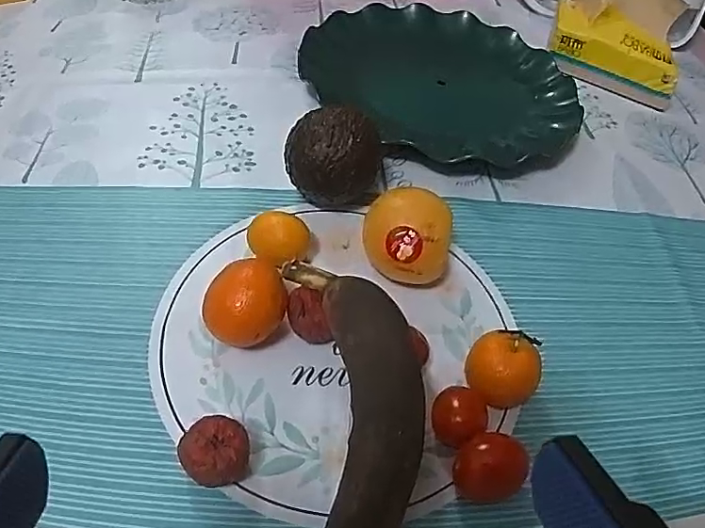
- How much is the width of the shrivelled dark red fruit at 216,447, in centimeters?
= 3.2
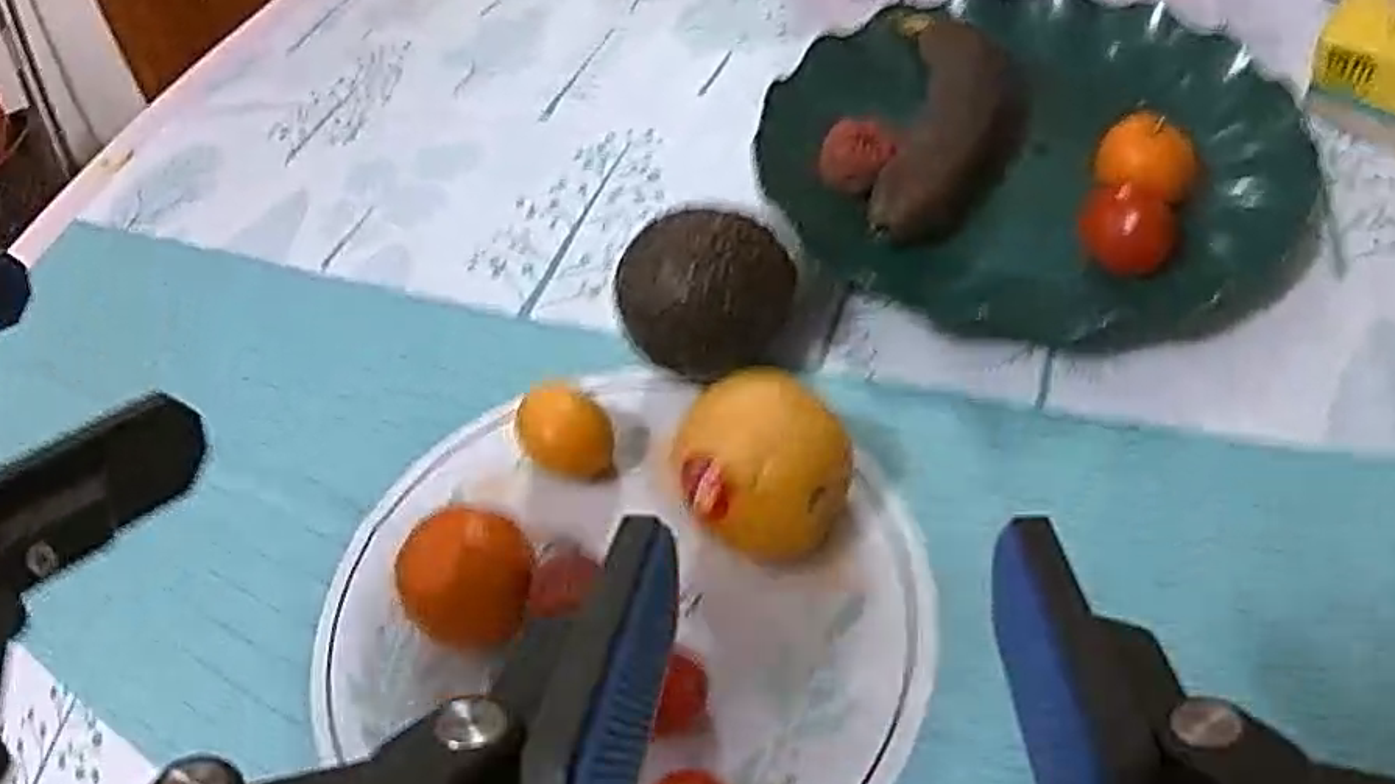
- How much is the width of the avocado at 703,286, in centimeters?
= 6.0
